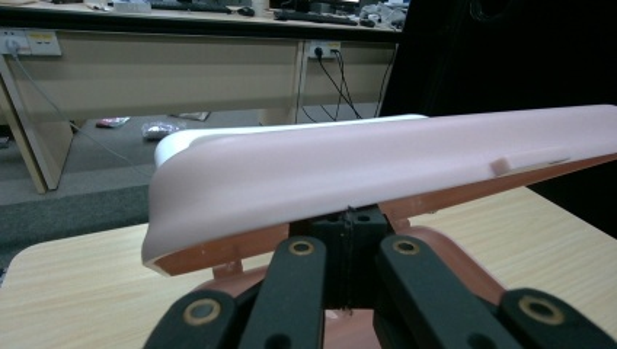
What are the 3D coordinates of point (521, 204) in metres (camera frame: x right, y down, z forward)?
(0.384, 0.053, 0.563)

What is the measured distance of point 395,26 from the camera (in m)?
1.67

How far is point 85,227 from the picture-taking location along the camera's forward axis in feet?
4.02

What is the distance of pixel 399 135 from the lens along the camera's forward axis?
0.10m

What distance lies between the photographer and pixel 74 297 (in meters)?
0.32

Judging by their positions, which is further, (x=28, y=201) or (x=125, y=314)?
(x=28, y=201)

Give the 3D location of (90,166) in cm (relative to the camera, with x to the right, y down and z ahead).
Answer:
(-109.7, -4.2, 158.1)

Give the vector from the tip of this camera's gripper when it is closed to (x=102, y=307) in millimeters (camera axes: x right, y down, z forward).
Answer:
(-214, 125, 197)

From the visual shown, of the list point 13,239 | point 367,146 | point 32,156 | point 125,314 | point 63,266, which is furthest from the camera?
point 32,156

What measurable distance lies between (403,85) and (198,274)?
133.2 centimetres

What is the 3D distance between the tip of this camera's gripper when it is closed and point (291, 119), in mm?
1683

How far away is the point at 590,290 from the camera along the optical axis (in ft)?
1.33

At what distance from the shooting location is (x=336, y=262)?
0.268 feet

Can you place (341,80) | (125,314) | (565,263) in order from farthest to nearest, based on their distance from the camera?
1. (341,80)
2. (565,263)
3. (125,314)

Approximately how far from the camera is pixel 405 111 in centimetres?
149.9

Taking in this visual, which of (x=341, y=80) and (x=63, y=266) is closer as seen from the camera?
(x=63, y=266)

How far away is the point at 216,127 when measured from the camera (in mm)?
2184

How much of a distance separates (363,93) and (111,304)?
5.479ft

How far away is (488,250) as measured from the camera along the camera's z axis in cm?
44.6

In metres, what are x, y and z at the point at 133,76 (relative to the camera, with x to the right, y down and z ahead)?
(-0.720, -0.406, 1.289)

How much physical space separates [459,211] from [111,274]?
1.643ft

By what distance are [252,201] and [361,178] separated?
3.2cm

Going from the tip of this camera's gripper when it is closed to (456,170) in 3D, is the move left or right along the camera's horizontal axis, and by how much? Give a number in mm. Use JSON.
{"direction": "right", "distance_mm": 40}

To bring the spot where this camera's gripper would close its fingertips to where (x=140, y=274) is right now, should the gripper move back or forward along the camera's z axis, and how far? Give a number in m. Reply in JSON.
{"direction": "forward", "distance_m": 0.236}

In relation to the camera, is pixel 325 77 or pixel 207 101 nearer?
pixel 207 101

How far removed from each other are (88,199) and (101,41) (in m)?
0.67

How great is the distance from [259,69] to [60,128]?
3.508ft
